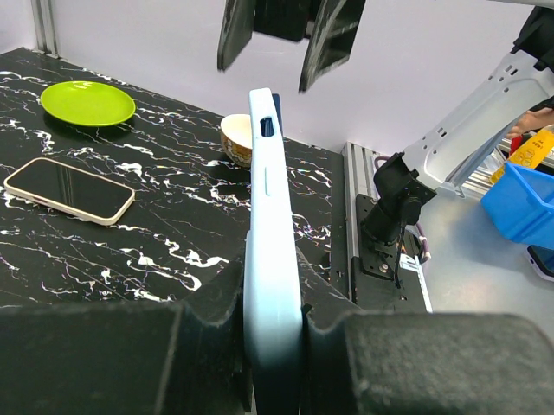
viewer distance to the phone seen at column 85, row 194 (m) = 0.464
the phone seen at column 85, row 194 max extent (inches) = 6.2
